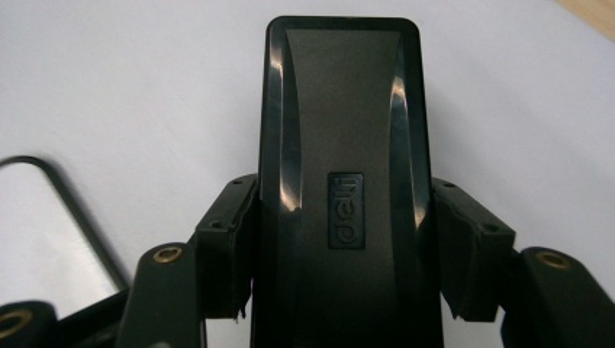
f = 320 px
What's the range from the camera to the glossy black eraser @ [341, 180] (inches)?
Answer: 3.1
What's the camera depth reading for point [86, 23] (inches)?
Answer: 6.6
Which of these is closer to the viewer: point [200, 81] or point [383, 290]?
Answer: point [383, 290]
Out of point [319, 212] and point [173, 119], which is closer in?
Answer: point [319, 212]
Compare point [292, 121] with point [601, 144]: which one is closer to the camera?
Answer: point [292, 121]
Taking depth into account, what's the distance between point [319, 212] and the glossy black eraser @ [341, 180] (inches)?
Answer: 0.4
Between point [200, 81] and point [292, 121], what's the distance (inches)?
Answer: 3.7
